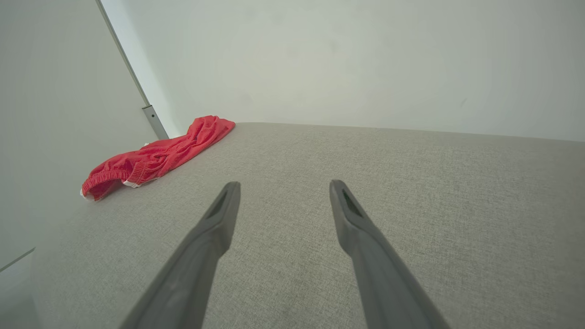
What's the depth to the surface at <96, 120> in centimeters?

81.8 cm

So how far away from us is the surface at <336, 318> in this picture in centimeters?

14.8 cm

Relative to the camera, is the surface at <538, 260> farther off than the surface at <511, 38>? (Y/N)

N

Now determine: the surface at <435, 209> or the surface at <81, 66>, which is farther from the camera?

the surface at <81, 66>

